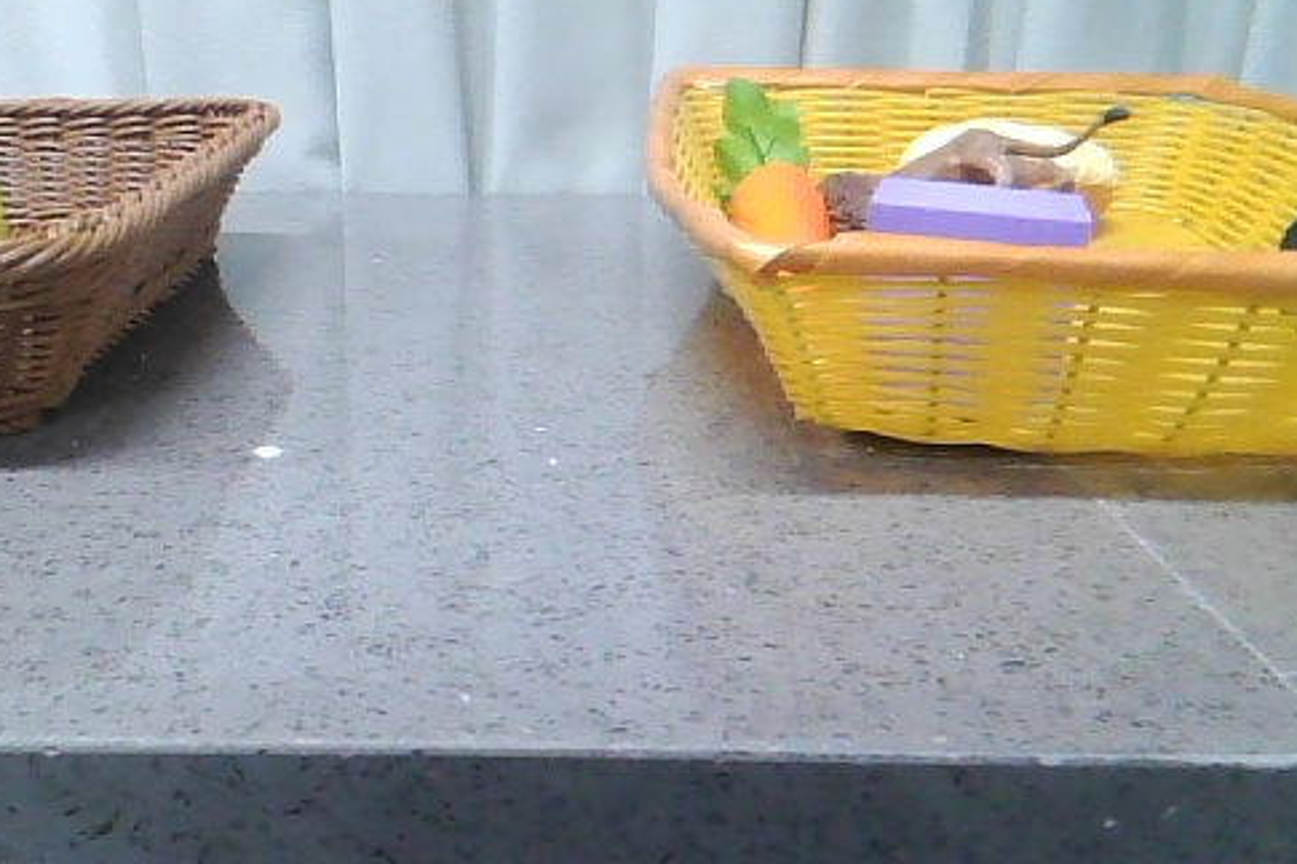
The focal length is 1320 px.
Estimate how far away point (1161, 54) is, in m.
0.824
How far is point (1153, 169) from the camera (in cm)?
66.6
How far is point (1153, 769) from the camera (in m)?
0.249
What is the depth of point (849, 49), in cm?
80.2
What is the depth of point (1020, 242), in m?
0.368
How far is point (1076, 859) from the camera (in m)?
0.257
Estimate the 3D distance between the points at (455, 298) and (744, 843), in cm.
67.0
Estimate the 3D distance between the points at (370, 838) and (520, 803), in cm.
3.1
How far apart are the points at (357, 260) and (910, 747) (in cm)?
66.8
